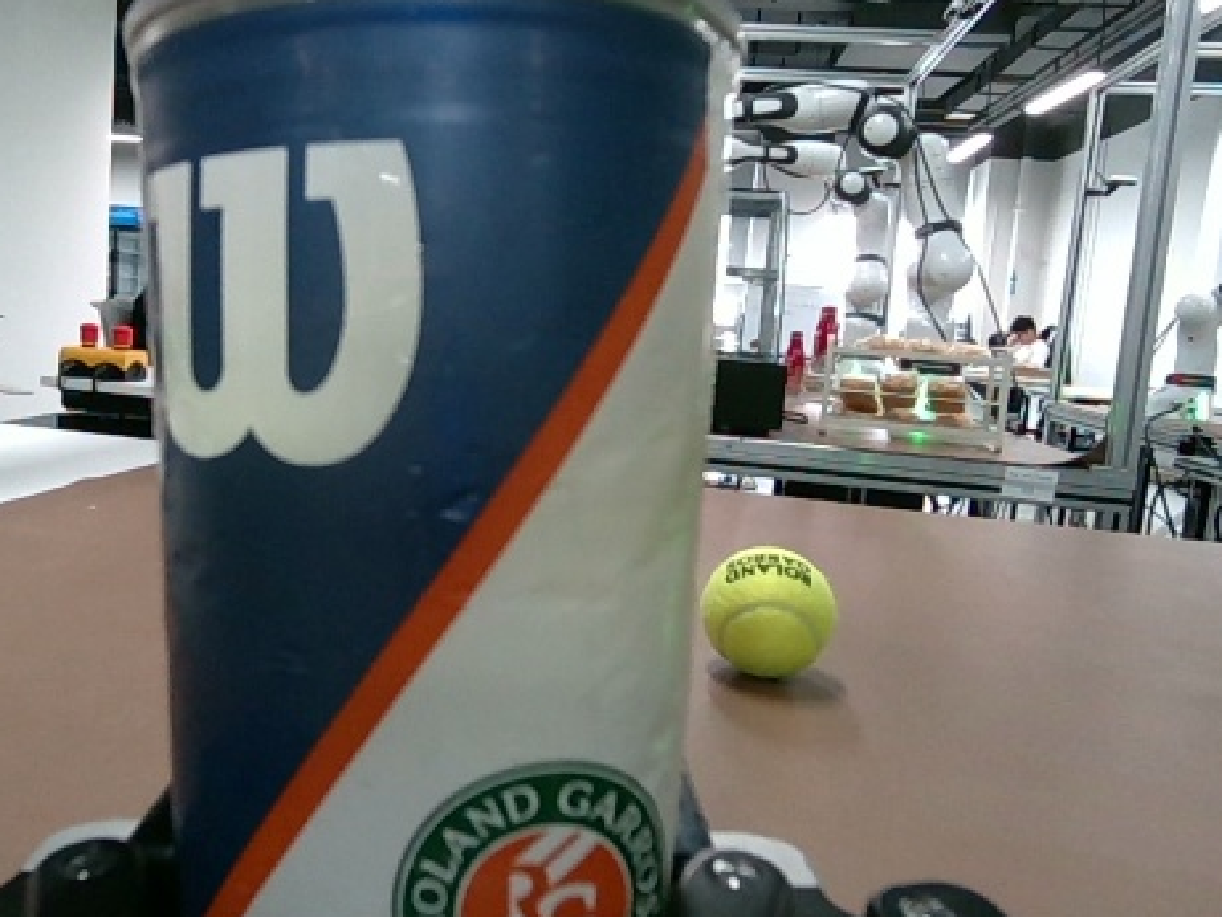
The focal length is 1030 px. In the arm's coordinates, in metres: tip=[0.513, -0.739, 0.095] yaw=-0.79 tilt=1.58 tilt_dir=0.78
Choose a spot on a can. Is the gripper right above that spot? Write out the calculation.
Can: pixel (420, 494)
Where the gripper would land: below the image
Error right in the image: about -0.002 m
Error up in the image: about -0.064 m (measured parallel to the ground, though from here the point appears above the landing spot)
Image right, in the arm's axes = (cos(yaw), sin(yaw)) = (cos(-0.79), sin(-0.79)) = (0.704, -0.710)
Image up, in the arm's axes = (-sin(yaw), cos(yaw)) = (0.710, 0.704)
Move = error right * image right + error up * image up = -0.002 * (0.704, -0.710) + (-0.064) * (0.710, 0.704) = (-0.047, -0.044) m
Target = tip + move = (0.513, -0.739) + (-0.047, -0.044) = (0.466, -0.783) m
Distance to move = sqrt((-0.047)^2 + (-0.044)^2) = 0.064 m
Lined up (within 0.02 m)? 0.064 >= 0.02, so no
